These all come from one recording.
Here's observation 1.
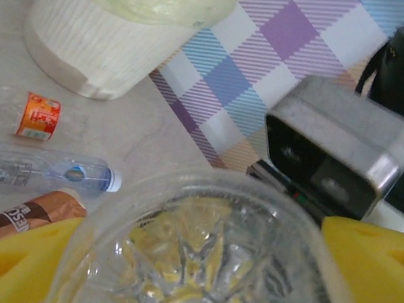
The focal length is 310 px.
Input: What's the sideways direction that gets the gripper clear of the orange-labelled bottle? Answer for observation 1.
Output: right
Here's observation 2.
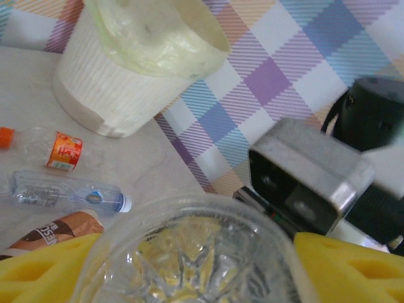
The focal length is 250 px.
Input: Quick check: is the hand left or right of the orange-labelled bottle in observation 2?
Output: right
